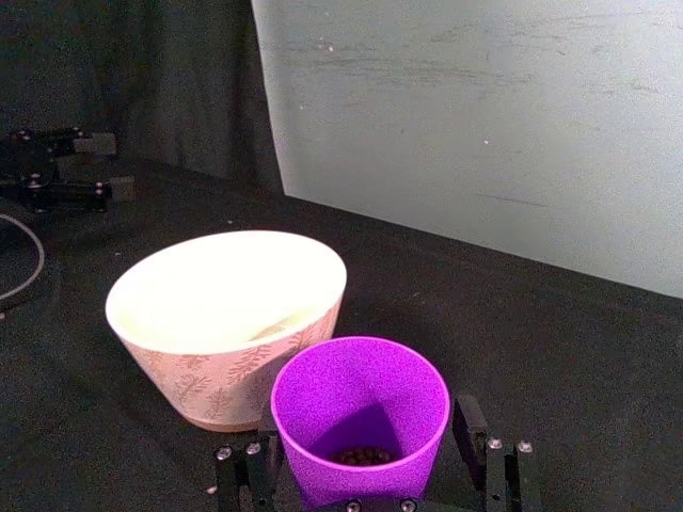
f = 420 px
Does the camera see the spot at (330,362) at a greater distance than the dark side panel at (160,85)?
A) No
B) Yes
A
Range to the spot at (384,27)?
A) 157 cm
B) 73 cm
B
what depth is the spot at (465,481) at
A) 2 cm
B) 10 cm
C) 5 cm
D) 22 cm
D
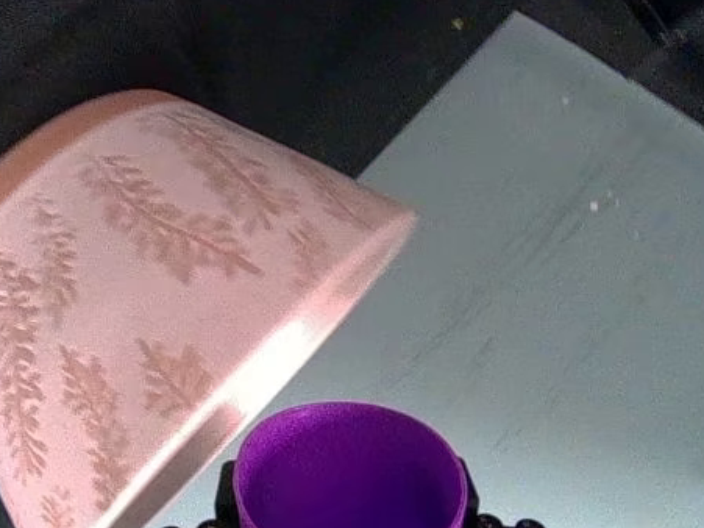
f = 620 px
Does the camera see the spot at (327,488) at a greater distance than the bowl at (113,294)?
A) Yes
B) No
A
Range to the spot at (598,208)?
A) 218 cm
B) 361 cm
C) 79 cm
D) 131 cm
C
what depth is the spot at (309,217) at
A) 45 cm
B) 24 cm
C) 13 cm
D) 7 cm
C
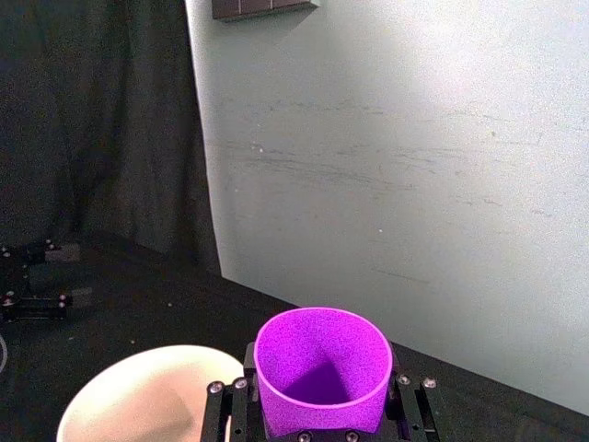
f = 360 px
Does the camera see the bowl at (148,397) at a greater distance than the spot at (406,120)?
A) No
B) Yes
A
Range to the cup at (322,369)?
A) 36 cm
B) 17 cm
B
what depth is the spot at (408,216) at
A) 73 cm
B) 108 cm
A
